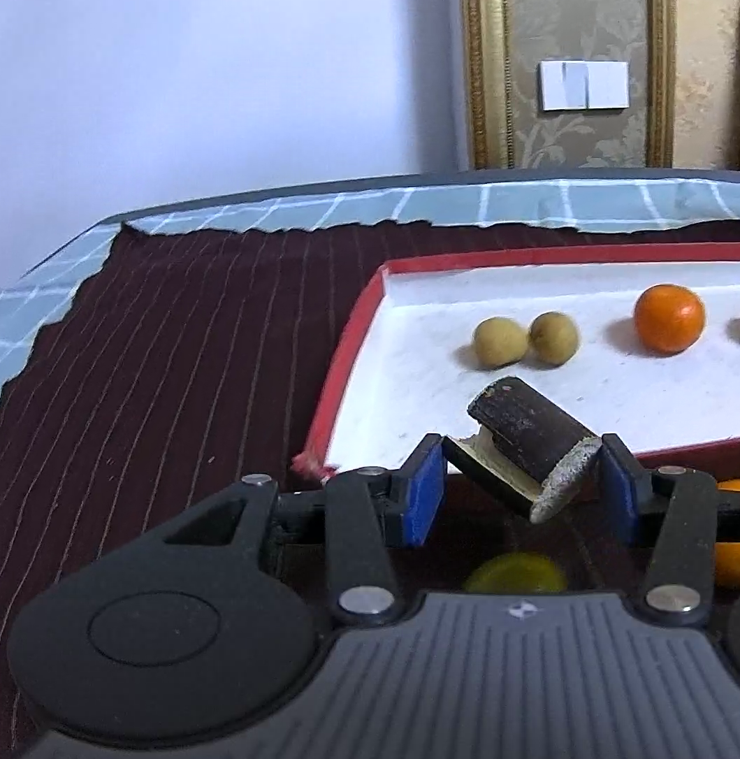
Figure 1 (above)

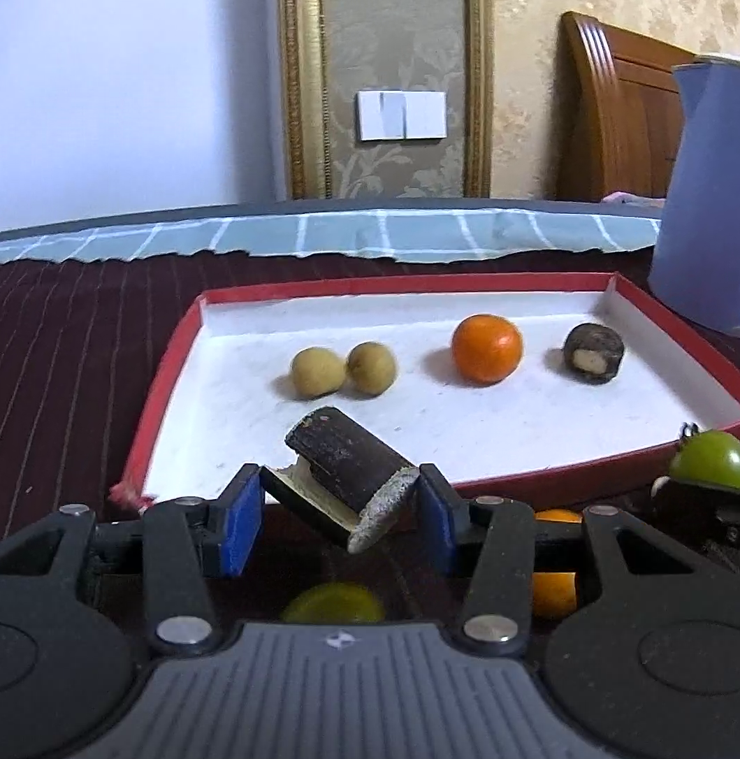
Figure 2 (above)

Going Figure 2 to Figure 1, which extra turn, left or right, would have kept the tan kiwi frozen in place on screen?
right
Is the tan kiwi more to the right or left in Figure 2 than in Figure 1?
left
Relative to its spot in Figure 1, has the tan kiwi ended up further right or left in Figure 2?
left
